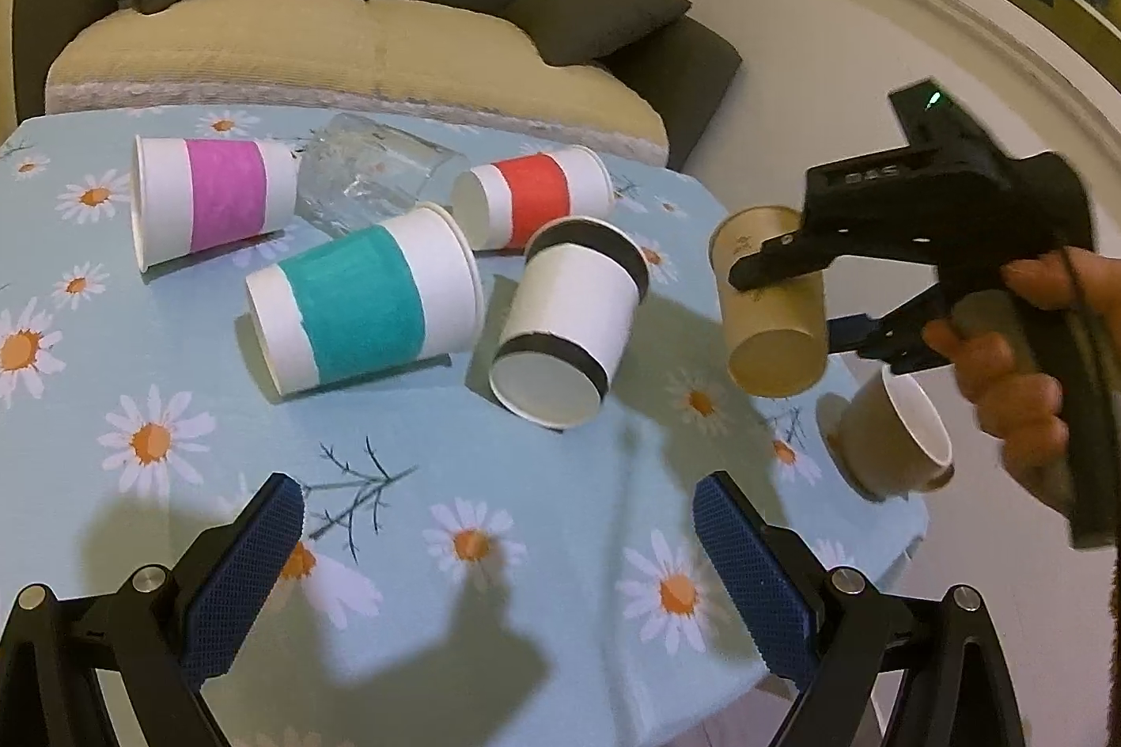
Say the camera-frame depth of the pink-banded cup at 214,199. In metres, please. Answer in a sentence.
In this image, the depth of the pink-banded cup at 214,199 is roughly 0.206 m.
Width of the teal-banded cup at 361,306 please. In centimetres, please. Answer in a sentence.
To fit around the teal-banded cup at 361,306, the fingers should spread 6.1 cm.
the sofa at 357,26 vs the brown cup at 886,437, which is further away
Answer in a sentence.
Depth comparison of the sofa at 357,26 and the brown cup at 886,437: the farther is the sofa.
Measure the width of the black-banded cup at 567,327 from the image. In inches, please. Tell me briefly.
The black-banded cup at 567,327 is approximately 2.3 in in width.
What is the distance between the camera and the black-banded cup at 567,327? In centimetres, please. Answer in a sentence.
The distance between the lens and the black-banded cup at 567,327 is 21.1 cm.
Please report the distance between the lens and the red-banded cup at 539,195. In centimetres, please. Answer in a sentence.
From the viewpoint of this photo, the red-banded cup at 539,195 is 29.4 cm away.
